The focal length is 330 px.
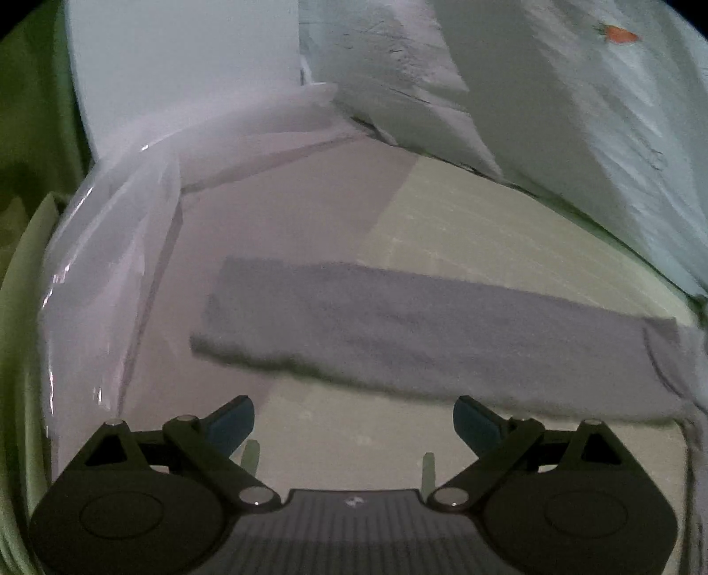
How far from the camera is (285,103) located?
0.366 m

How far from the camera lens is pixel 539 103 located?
29.1 cm

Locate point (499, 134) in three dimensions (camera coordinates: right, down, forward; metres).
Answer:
(0.187, -0.235, 0.351)

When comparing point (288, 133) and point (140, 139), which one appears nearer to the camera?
point (140, 139)

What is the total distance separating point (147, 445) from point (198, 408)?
11.1cm

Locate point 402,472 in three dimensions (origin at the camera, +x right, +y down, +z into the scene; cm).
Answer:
(2.8, 8.8, 17.4)

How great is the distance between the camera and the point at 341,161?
15.52 inches

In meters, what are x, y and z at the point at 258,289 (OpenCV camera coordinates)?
(-0.071, -0.021, 0.240)

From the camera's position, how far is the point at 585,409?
0.210m

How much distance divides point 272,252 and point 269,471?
0.599 feet

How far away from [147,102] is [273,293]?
24.5 centimetres

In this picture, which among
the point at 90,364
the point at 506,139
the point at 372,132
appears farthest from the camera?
the point at 372,132

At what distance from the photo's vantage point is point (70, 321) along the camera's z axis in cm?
17.3

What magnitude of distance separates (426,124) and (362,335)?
1.114 feet

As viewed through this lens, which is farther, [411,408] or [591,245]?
[591,245]

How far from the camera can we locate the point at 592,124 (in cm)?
26.6

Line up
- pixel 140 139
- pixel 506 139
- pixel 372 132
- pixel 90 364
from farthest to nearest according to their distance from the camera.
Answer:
pixel 372 132
pixel 506 139
pixel 140 139
pixel 90 364

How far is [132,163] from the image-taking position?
239 mm

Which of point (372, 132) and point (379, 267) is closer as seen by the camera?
point (379, 267)

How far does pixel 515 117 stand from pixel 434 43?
0.139 meters

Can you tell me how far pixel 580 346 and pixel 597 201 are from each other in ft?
0.781

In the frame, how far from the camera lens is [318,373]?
0.677ft

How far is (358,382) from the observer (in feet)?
0.672
